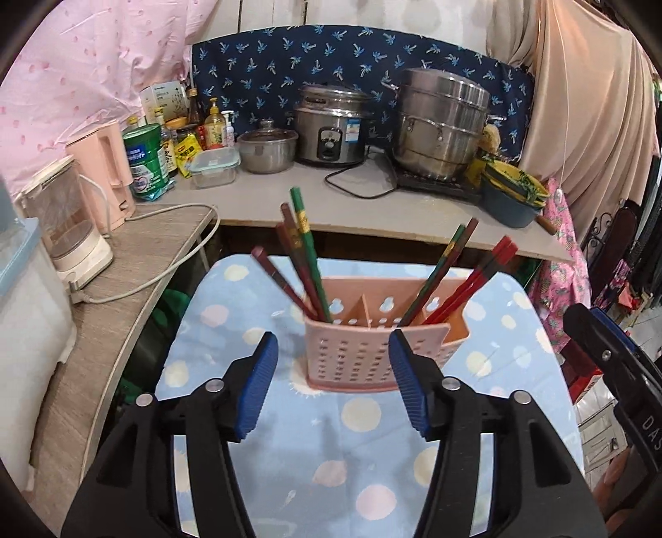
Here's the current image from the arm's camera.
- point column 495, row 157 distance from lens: 28 in.
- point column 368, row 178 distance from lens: 29 in.
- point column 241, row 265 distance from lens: 18 in.
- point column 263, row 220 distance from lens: 21 in.
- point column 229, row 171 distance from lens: 24 in.
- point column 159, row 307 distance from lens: 20 in.
